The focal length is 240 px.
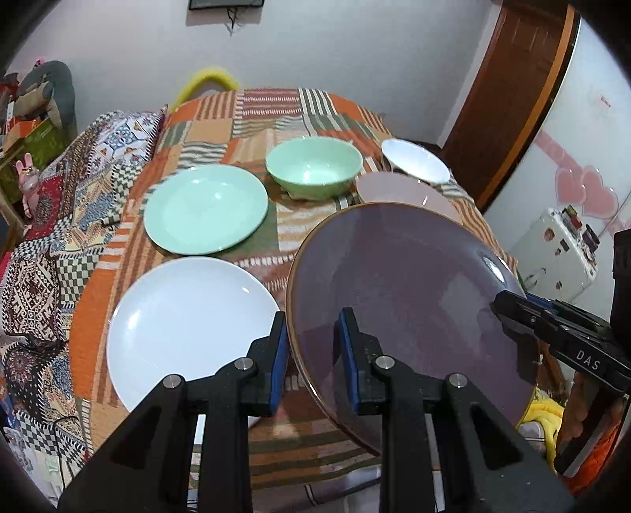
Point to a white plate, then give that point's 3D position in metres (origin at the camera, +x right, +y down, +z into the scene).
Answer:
(189,332), at (-0.129, 0.078, 0.214)

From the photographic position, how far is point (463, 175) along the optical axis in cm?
190.5

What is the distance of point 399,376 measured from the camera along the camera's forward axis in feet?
0.223

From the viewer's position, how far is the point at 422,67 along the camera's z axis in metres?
1.356

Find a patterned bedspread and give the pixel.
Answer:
(51, 245)

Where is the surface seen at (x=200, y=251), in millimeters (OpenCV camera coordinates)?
(-138, -5, 265)

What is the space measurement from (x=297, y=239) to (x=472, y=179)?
7.261 feet

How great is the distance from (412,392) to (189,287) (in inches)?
9.56

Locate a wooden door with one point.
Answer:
(509, 91)

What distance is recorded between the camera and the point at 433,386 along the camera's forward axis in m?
0.066

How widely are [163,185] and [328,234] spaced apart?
0.317m

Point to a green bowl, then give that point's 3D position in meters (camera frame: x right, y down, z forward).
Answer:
(314,166), at (-0.005, -0.152, 0.395)

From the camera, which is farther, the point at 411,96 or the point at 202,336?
the point at 411,96

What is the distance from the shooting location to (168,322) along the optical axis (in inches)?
8.39

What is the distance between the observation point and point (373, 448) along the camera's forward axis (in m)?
0.074

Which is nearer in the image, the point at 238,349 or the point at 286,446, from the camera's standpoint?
the point at 286,446

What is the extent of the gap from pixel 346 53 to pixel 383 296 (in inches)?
66.29

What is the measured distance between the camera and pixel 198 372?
191 millimetres

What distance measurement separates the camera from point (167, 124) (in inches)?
21.50

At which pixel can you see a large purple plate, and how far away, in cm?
[410,308], 15.1 cm

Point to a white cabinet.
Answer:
(560,245)

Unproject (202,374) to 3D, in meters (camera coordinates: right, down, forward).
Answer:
(-0.108, 0.112, 0.191)

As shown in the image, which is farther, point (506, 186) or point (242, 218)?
point (506, 186)
